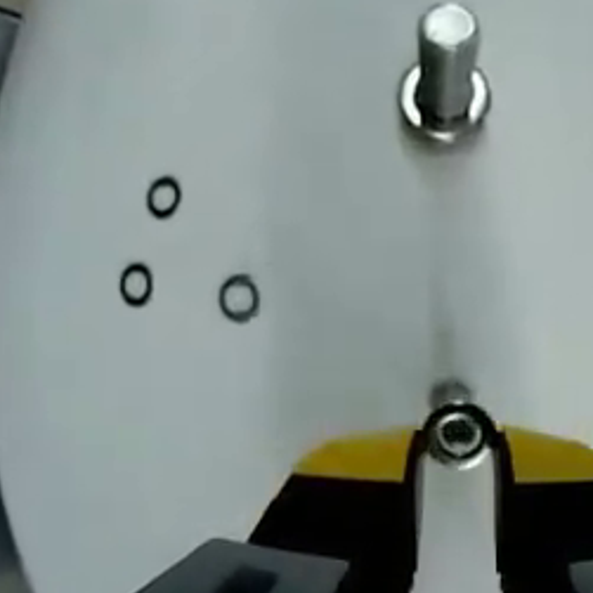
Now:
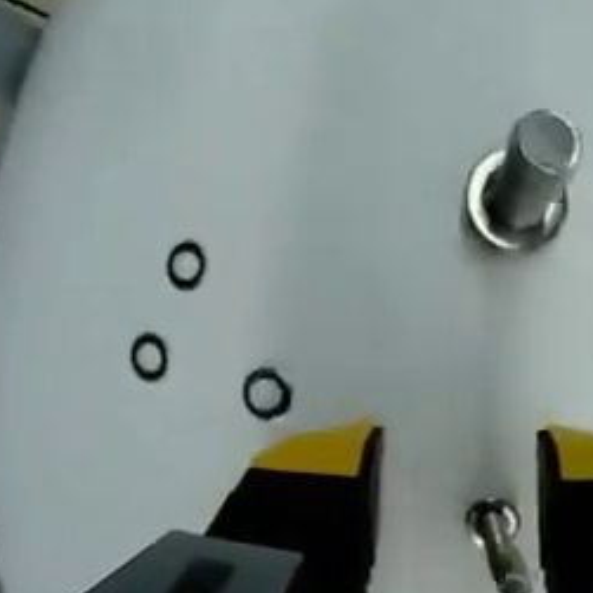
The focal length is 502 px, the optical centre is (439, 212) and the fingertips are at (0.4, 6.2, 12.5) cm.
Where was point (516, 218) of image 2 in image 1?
[445, 110]
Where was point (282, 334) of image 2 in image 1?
[252, 244]
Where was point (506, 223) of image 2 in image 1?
[438, 116]
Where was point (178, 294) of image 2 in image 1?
[157, 223]
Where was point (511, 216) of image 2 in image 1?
[440, 108]
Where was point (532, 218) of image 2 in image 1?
[459, 107]
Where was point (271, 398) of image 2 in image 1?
[244, 302]
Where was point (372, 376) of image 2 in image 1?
[336, 275]
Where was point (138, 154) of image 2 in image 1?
[114, 110]
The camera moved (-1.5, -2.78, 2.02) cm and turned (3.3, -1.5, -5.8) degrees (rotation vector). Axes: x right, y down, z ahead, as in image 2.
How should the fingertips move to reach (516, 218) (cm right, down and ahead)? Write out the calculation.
Same point in image 1: (445, 110)
Lens distortion: small
Corrected for the turn = (445, 110) rotated by (-3.3, 1.5, 5.8) degrees = (467, 141)
Shift in y = 141 − 218 = -77 px
Pixels from centre = 141 − 212 = -71 px
Depth = (focal length × move down − pixels from centre × move ahead) ÷ shift = (502 × (-2.78) − (-71) × 2.02) ÷ (-77) = (-1395.56 − (-143.42)) ÷ (-77) = -1252.14 ÷ (-77) = 16.3 cm
Right of the camera = (x − centre x) × depth ÷ focal length = (516 − 439) × 16.3 ÷ 502 = 2.5 cm
Down from the camera = (y − centre y) × depth ÷ focal length = (218 − 212) × 16.3 ÷ 502 = 0.2 cm
Offset = (right, down, depth) − fingertips = (2.5, 0.2, 16.3) − (0.4, 6.2, 12.5) = (2.1, -6.0, 3.8) cm
Between the fingers? no
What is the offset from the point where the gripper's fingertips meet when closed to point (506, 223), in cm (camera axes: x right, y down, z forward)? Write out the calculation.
Same point in image 1: (438, 116)
Lens distortion: small
Corrected for the turn = (438, 116) rotated by (-3.3, 1.5, 5.8) degrees = (459, 147)
Shift in y = 147 − 223 = -76 px
Pixels from centre = 147 − 212 = -65 px
Depth = (focal length × move down − pixels from centre × move ahead) ÷ shift = (502 × (-2.78) − (-65) × 2.02) ÷ (-76) = (-1395.56 − (-131.3)) ÷ (-76) = -1264.26 ÷ (-76) = 16.6 cm
Right of the camera = (x − centre x) × depth ÷ focal length = (506 − 439) × 16.6 ÷ 502 = 2.2 cm
Down from the camera = (y − centre y) × depth ÷ focal length = (223 − 212) × 16.6 ÷ 502 = 0.4 cm
Offset = (right, down, depth) − fingertips = (2.2, 0.4, 16.6) − (0.4, 6.2, 12.5) = (1.8, -5.8, 4.1) cm
Between the fingers? no
